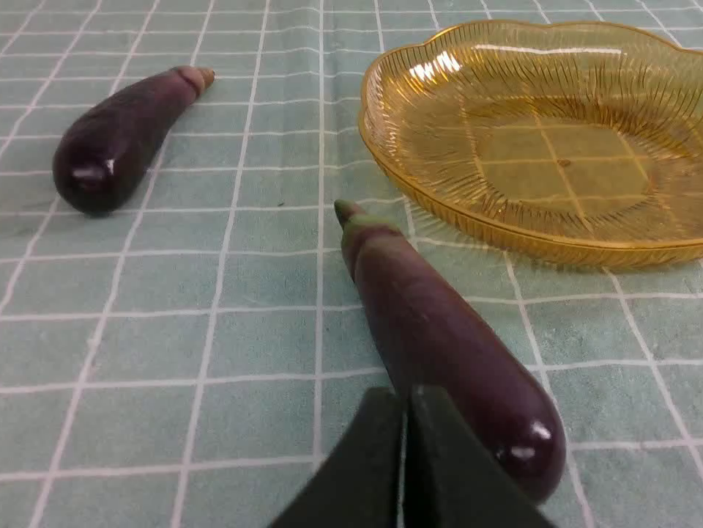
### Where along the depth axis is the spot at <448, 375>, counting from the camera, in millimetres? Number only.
220

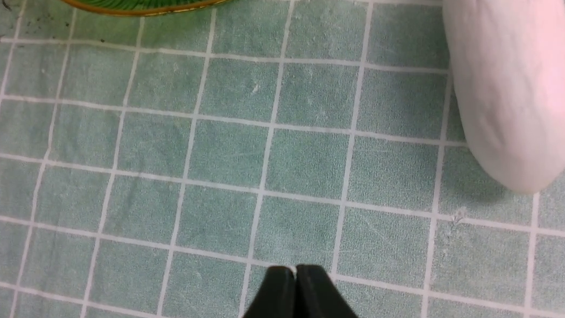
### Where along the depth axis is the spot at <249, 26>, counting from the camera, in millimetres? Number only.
309

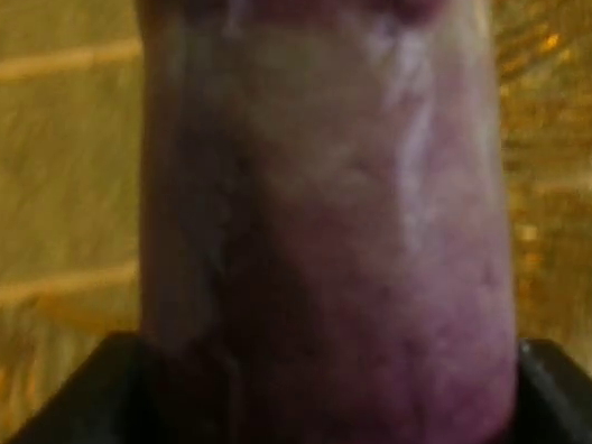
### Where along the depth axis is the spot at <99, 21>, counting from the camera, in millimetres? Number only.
181

